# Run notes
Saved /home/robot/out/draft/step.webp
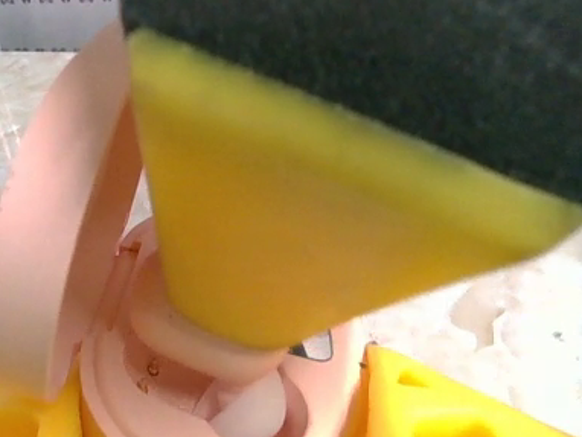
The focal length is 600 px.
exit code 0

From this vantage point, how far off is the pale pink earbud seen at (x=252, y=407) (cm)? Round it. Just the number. 8
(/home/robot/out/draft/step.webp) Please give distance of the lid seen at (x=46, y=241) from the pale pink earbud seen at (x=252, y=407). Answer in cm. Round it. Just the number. 4
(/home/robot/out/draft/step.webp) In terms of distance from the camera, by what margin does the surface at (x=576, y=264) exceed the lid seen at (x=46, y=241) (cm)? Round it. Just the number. 34
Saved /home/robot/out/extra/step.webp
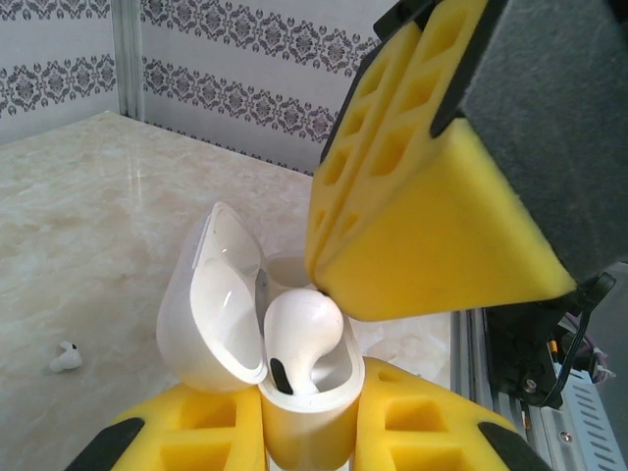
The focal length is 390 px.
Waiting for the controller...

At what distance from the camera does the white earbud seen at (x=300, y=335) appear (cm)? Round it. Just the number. 7
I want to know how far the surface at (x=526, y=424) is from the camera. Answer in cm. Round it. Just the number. 37
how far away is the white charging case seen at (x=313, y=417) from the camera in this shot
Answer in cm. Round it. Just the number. 7
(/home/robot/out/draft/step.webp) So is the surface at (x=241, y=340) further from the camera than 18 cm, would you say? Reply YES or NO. NO
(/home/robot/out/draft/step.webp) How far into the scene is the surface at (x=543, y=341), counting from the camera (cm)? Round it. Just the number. 35
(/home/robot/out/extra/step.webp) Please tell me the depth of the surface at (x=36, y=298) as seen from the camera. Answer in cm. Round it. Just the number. 37
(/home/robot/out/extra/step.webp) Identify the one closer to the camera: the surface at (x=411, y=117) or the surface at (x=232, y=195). surface at (x=411, y=117)
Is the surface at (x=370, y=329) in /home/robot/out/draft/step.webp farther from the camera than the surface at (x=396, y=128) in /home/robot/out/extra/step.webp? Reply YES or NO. YES
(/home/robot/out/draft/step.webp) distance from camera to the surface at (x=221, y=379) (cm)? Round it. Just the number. 8
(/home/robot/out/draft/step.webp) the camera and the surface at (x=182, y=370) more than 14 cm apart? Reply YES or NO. NO
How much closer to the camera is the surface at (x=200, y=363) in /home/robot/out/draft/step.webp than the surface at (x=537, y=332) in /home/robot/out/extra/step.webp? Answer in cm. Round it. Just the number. 35
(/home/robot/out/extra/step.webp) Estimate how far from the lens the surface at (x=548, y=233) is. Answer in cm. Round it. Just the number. 6
